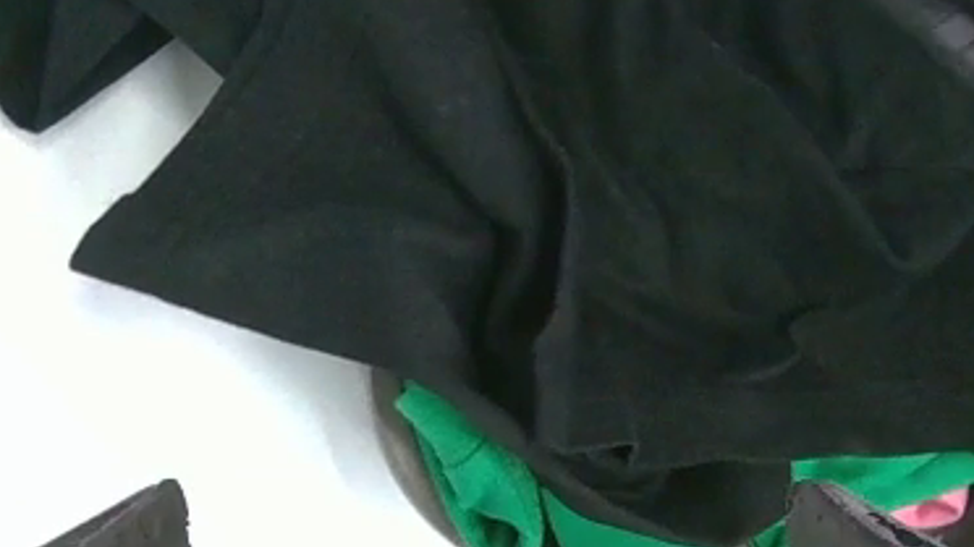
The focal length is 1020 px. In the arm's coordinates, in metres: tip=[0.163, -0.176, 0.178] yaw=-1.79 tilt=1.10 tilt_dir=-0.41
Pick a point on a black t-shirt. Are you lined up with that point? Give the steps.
Black t-shirt: pixel (566, 197)
Spot straight below the gripper: (288, 529)
Offset right in the image ≈ 0.049 m
Offset up in the image ≈ 0.078 m
Image right, in the arm's axes = (cos(yaw), sin(yaw)) = (cos(-1.79), sin(-1.79)) = (-0.217, -0.976)
Image up, in the arm's axes = (-sin(yaw), cos(yaw)) = (0.976, -0.217)
Move = offset right × image right + offset up × image up = 0.049 × (-0.217, -0.976) + 0.078 × (0.976, -0.217) = (0.065, -0.065) m
New position = tip + move = (0.163, -0.176) + (0.065, -0.065) = (0.228, -0.241) m
Distance to move = √(0.065² + (-0.065)²) = 0.092 m
Lined up (within 0.02 m)? 0.092 ≥ 0.02, so no
